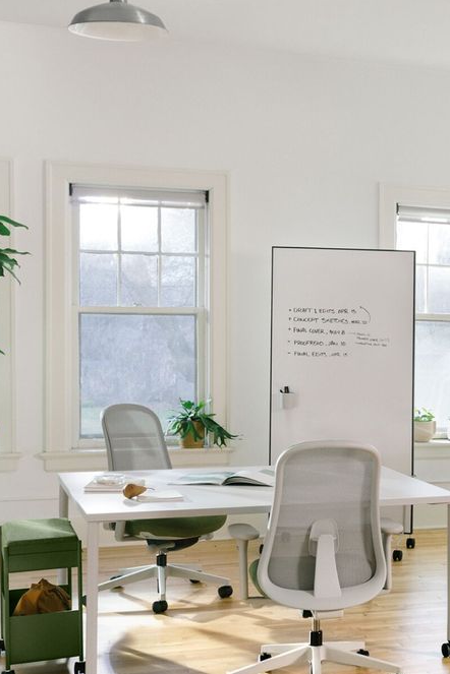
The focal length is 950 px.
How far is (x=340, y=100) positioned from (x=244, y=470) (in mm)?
3035

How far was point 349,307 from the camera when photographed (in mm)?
5978

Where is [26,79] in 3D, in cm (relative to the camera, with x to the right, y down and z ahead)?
(-120, -156, 581)

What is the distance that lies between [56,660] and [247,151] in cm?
350

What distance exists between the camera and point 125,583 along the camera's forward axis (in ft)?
15.8

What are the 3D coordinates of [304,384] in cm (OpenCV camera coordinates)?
(50, 30, 592)

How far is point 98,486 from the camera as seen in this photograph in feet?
13.1

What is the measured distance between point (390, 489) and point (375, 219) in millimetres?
2983

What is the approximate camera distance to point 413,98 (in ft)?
21.5

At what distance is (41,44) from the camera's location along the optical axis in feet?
19.1

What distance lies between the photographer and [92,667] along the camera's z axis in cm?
351

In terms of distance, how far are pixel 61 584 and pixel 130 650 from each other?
494mm

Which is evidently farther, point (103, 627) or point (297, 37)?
point (297, 37)

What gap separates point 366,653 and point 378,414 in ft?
7.39

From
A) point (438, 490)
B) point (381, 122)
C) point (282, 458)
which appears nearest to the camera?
point (282, 458)

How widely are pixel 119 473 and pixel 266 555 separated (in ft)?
4.10

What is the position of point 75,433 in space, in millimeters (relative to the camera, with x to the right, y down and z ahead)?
(-918, 596, 5954)

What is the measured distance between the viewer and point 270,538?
3304mm

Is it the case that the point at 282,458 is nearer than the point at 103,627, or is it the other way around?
the point at 282,458

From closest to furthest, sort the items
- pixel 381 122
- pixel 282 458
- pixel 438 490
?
pixel 282 458 < pixel 438 490 < pixel 381 122

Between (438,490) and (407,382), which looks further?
(407,382)

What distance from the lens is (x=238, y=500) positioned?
3772 millimetres

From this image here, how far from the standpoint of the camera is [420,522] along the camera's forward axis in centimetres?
658
